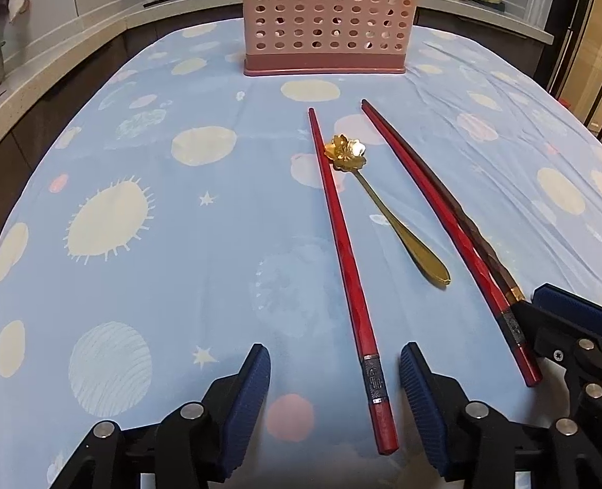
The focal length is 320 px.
The distance from the camera to the spot at pixel x=250, y=326 is 13.1 centimetres.
The spot at pixel x=266, y=261 has a depth from the camera of 15.2 centimetres.
Comparing the spot at pixel x=225, y=214 with the spot at pixel x=236, y=294, the object at greater depth is the spot at pixel x=225, y=214.
The depth at the spot at pixel x=471, y=332 is 12.5 centimetres.
The straight-line distance between the spot at pixel x=236, y=294 and the spot at pixel x=250, y=326 is 1.7 centimetres.
